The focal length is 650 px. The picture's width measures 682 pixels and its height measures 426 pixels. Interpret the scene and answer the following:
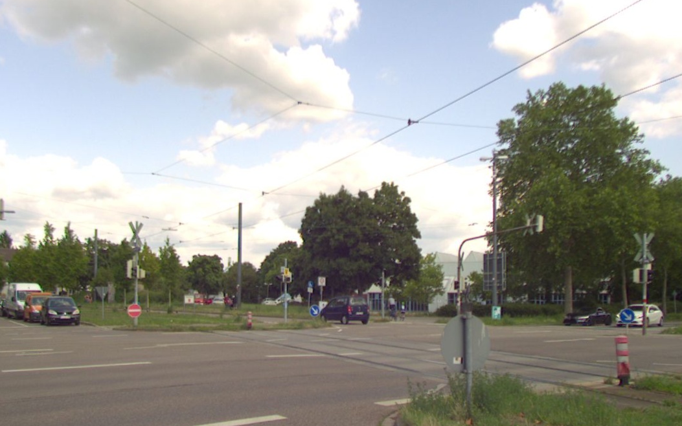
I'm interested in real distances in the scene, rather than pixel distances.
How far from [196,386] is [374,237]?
51.5m

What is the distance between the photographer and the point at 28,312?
38.7 metres

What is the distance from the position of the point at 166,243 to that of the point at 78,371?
45.2 meters

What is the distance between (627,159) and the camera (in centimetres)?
5159

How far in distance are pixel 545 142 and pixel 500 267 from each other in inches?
468

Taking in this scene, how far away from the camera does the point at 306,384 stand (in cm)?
1039

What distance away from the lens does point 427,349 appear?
1949 cm

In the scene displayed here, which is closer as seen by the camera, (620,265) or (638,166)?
(638,166)

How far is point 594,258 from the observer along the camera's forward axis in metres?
52.6

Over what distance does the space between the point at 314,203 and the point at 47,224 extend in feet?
82.9

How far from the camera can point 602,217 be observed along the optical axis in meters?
47.5

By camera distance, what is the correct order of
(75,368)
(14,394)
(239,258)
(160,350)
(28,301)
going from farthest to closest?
(239,258) → (28,301) → (160,350) → (75,368) → (14,394)

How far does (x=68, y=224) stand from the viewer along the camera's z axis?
153 ft

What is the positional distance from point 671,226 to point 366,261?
26.6 meters

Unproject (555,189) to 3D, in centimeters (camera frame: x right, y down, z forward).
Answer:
(1532, -155, 4833)

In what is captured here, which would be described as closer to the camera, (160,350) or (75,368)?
(75,368)

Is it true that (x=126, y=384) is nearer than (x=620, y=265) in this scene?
Yes

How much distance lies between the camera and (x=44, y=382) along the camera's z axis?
1024 cm

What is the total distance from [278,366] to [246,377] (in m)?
1.99

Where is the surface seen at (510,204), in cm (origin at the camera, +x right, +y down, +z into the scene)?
(1370, -56, 5426)

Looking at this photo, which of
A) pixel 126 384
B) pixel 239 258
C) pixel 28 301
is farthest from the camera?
pixel 239 258

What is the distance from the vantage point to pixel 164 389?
9490mm

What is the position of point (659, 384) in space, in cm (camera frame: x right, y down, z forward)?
(509, 268, 1057)
